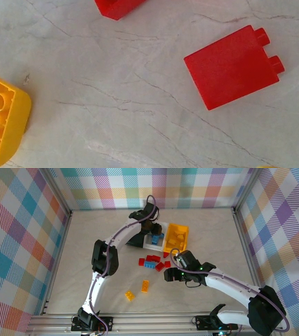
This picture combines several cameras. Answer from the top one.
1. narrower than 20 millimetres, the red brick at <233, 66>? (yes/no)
no
